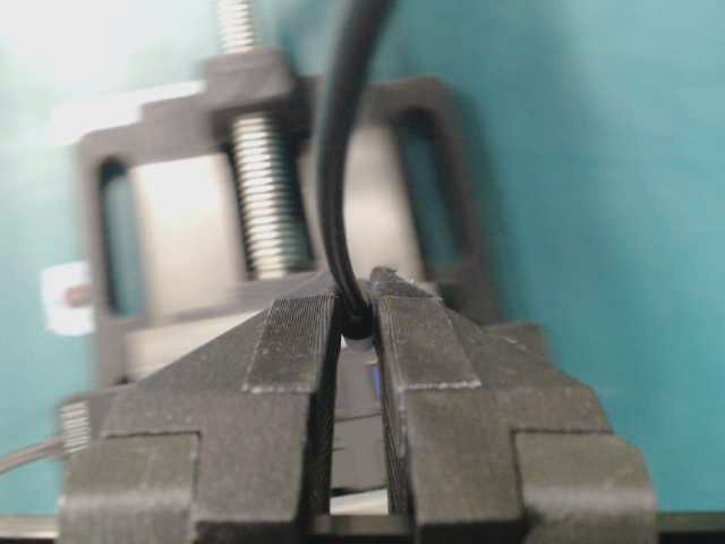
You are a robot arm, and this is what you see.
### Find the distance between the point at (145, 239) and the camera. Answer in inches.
It's 10.9 in away.

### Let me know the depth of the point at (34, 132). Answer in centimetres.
About 31.8 cm.

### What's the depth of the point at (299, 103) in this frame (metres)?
0.272 m.

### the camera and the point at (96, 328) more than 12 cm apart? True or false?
True

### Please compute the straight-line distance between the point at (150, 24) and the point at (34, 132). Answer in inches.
Around 2.7 in, point to point.

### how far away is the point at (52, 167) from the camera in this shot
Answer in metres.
Depth: 0.315 m.

